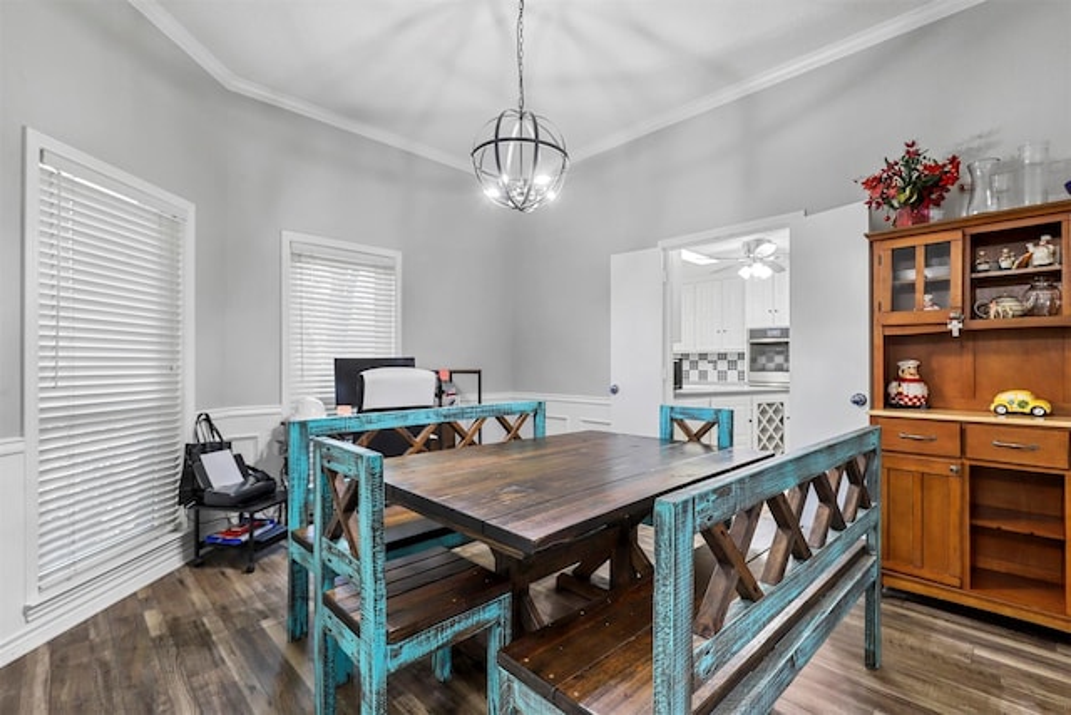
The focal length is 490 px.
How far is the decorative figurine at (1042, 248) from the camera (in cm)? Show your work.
Opposite edges: (1043, 235), (1043, 266)
Actual size ≈ 14.6 cm
Apparent size = 266 - 235 = 31 px
Distance from the camera = focal length × actual size / apparent size = 490 × 14.6 / 31 = 230.8 cm
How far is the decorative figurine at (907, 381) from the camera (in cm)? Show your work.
Opposite edges: (907, 359), (907, 408)
Actual size ≈ 26.6 cm
Apparent size = 408 - 359 = 49 px
Distance from the camera = focal length × actual size / apparent size = 490 × 26.6 / 49 = 266.0 cm
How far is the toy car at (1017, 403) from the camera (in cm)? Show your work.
Opposite edges: (989, 406), (1052, 408)
Actual size ≈ 29.3 cm
Apparent size = √((1052 - 989)² + (408 - 406)²) = 63 px
Distance from the camera = focal length × actual size / apparent size = 490 × 29.3 / 63 = 227.9 cm
